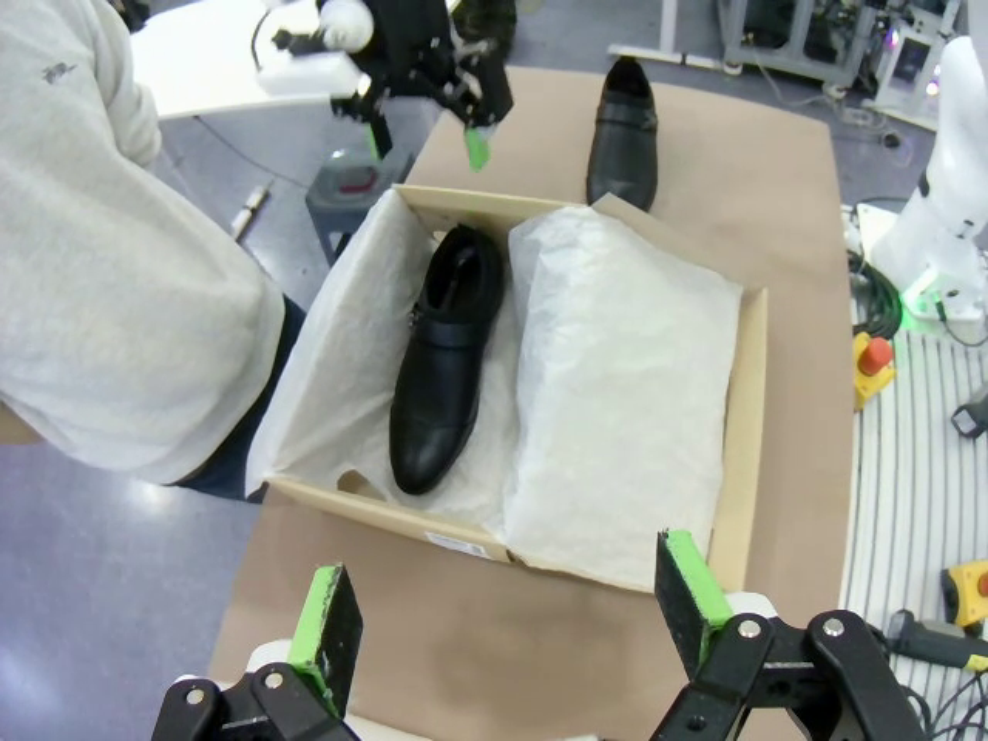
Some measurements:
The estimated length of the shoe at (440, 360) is 0.275 meters.
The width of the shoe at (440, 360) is 0.073 meters.
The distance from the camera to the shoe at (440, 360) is 0.523 meters.
